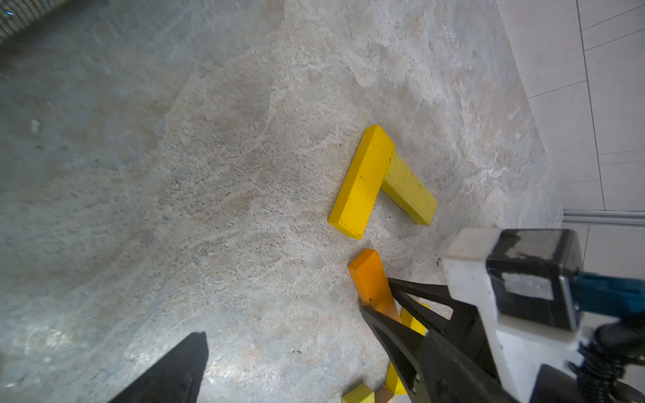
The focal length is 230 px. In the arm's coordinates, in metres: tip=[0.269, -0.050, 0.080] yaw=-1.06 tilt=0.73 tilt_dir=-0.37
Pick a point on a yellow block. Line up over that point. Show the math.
Yellow block: at (370, 163)
Going straight down, the gripper lands at: (255, 289)
Gap right in the image ≈ 0.092 m
Gap up in the image ≈ 0.085 m
Image right, in the arm's axes = (cos(yaw), sin(yaw)) = (cos(-1.06), sin(-1.06)) = (0.489, -0.872)
Image up, in the arm's axes = (-sin(yaw), cos(yaw)) = (0.872, 0.489)
Move = gap right * image right + gap up * image up = 0.092 * (0.489, -0.872) + 0.085 * (0.872, 0.489) = (0.119, -0.039) m
New position = tip + move = (0.269, -0.050) + (0.119, -0.039) = (0.388, -0.089) m
Distance to move = sqrt(0.119^2 + (-0.039)^2) = 0.125 m
Lined up before moving (within 0.02 m)? 0.125 >= 0.02, so no
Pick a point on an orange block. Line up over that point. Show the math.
Orange block: at (366, 267)
Going straight down, the gripper lands at: (255, 289)
Gap right in the image ≈ 0.094 m
Gap up in the image ≈ 0.001 m
Image right, in the arm's axes = (cos(yaw), sin(yaw)) = (cos(-1.06), sin(-1.06)) = (0.489, -0.872)
Image up, in the arm's axes = (-sin(yaw), cos(yaw)) = (0.872, 0.489)
Move = gap right * image right + gap up * image up = 0.094 * (0.489, -0.872) + 0.001 * (0.872, 0.489) = (0.047, -0.081) m
New position = tip + move = (0.269, -0.050) + (0.047, -0.081) = (0.316, -0.131) m
Distance to move = sqrt(0.047^2 + (-0.081)^2) = 0.094 m
Lined up before moving (within 0.02 m)? 0.094 >= 0.02, so no
